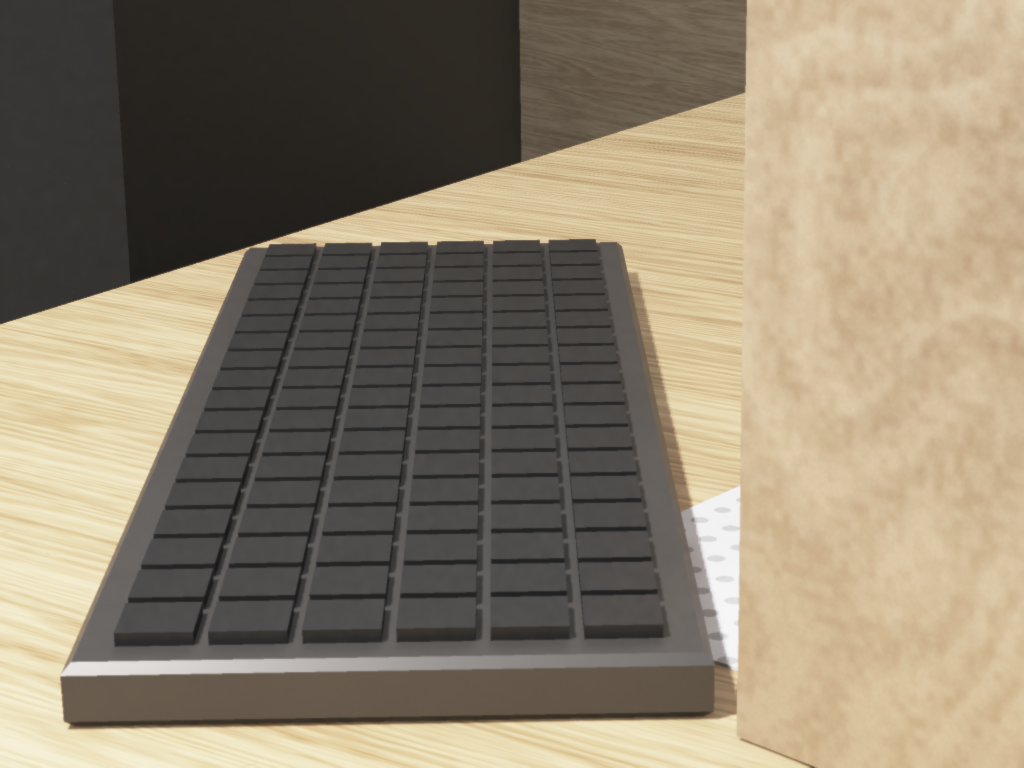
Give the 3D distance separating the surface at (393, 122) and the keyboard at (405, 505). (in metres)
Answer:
3.928
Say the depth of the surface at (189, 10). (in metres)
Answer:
4.098
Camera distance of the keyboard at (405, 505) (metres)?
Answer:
0.552
